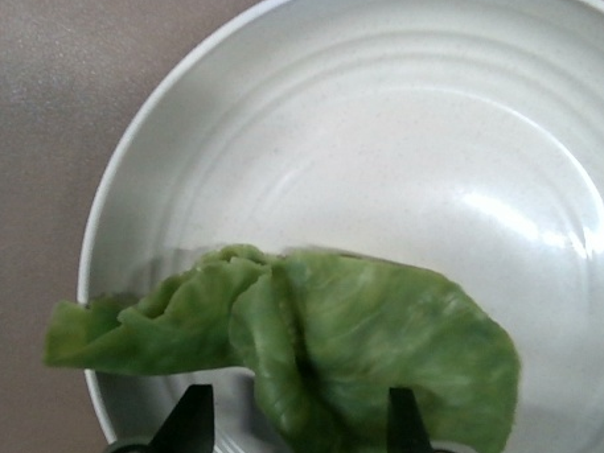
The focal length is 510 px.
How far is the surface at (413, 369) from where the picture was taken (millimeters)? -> Roughly 149 millimeters.
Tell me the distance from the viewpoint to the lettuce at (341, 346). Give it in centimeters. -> About 14.8 centimeters from the camera.
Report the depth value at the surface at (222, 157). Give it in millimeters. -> About 154 millimeters.
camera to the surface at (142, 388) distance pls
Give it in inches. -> Estimated at 6.3 inches.
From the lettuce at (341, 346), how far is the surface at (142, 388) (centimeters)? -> The distance is about 6.4 centimeters.
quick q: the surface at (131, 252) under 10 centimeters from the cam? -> no
